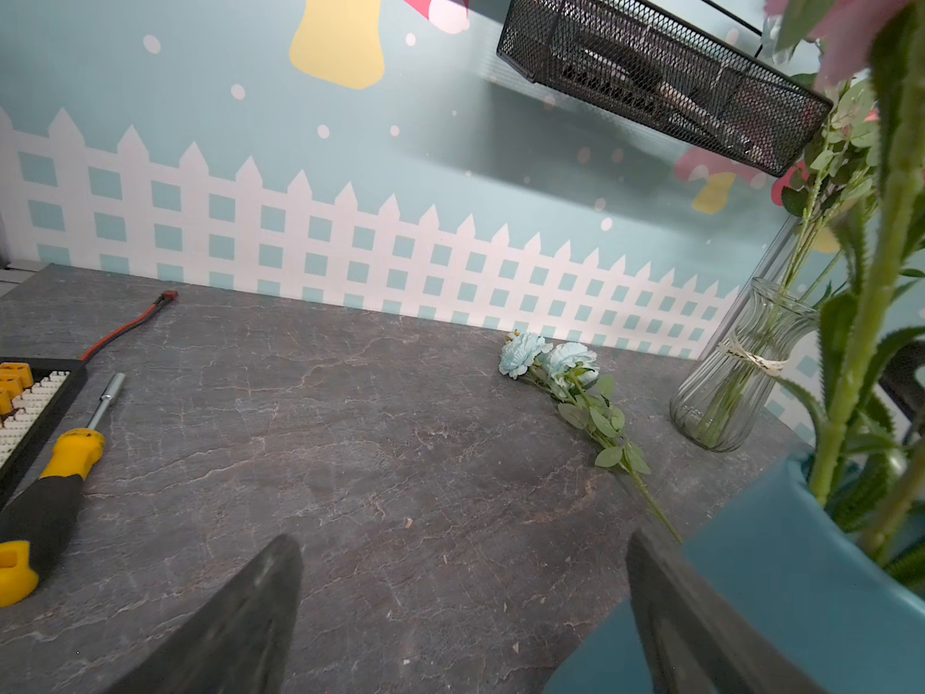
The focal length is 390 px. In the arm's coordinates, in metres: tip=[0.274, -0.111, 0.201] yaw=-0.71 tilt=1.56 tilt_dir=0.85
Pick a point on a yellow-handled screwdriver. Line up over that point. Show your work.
Yellow-handled screwdriver: at (45, 500)
Where the gripper would land: below the picture
Error right in the picture ≈ -0.212 m
Error up in the picture ≈ 0.101 m
Picture right, in the arm's axes = (cos(yaw), sin(yaw)) = (cos(-0.71), sin(-0.71)) = (0.758, -0.652)
Picture up, in the arm's axes = (-sin(yaw), cos(yaw)) = (0.652, 0.758)
Move = error right · picture right + error up · picture up = -0.212 · (0.758, -0.652) + 0.101 · (0.652, 0.758) = (-0.095, 0.215) m
Goal = tip + move = (0.274, -0.111) + (-0.095, 0.215) = (0.179, 0.104) m
Distance to move = √((-0.095)² + 0.215²) = 0.235 m
Lined up before the move (within 0.02 m)? 0.235 ≥ 0.02, so no
